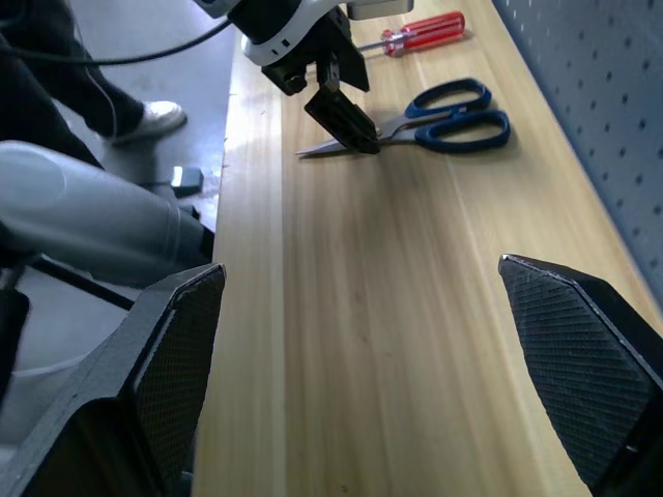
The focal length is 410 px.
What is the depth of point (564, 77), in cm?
34.3
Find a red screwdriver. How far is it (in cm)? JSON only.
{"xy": [420, 32], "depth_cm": 40.5}
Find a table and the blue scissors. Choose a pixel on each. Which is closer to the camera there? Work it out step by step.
Table: pixel (413, 312), depth ≈ 26.3 cm
Blue scissors: pixel (441, 117), depth ≈ 35.0 cm
Comparison: 26.3 < 35.0
Closer to the camera: table
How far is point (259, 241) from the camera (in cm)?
30.8
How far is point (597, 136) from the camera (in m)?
0.301
